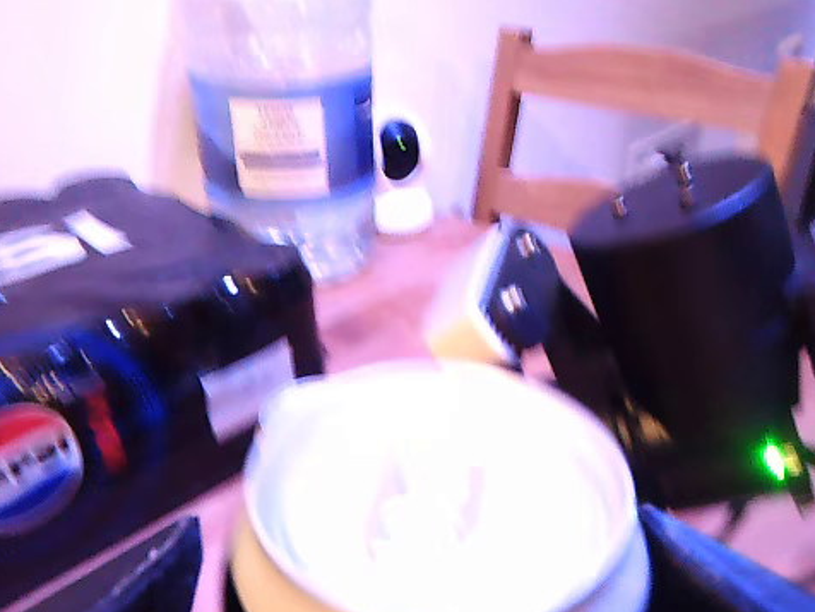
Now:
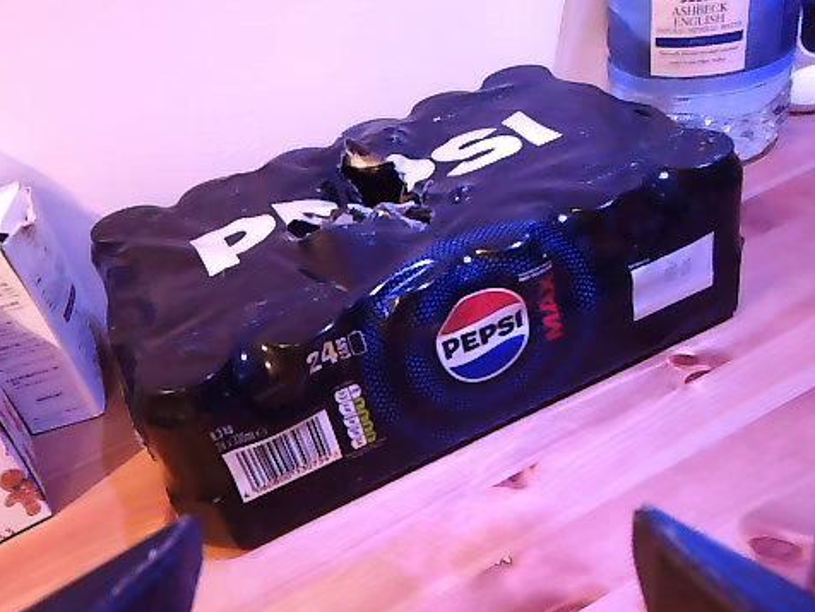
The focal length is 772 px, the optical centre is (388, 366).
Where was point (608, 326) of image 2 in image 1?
[185, 449]
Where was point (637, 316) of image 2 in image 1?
[219, 434]
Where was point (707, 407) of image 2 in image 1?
hidden
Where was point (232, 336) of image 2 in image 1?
out of view
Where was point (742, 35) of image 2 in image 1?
[319, 154]
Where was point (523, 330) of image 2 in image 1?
[73, 460]
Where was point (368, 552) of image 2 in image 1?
out of view
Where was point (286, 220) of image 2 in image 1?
out of view
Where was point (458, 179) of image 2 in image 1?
[2, 288]
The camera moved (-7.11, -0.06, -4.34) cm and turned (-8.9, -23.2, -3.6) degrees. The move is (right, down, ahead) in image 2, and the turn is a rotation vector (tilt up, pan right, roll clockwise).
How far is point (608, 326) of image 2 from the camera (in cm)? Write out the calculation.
Same point in image 1: (185, 449)
Lens distortion: small
With the camera's turn undone = (185, 449) rotated by (8.9, 23.2, 3.6) degrees = (503, 324)
Disparity in x = 503 - 608 = -105 px
Pixels from centre = 503 - 388 = 115 px
Depth = (focal length × move right - pixels from centre × move ahead) / disparity = (772 × (-7.11) - 115 × (-4.34)) / (-105) = (-5488.92 - (-499.1)) / (-105) = -4989.82 / (-105) = 47.5 cm
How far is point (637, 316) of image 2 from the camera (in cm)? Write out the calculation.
Same point in image 1: (219, 434)
Lens distortion: small
With the camera's turn undone = (219, 434) rotated by (8.9, 23.2, 3.6) degrees = (536, 311)
Disparity in x = 536 - 637 = -101 px
Pixels from centre = 536 - 388 = 148 px
Depth = (focal length × move right - pixels from centre × move ahead) / disparity = (772 × (-7.11) - 148 × (-4.34)) / (-101) = (-5488.92 - (-642.32)) / (-101) = -4846.6 / (-101) = 48.0 cm
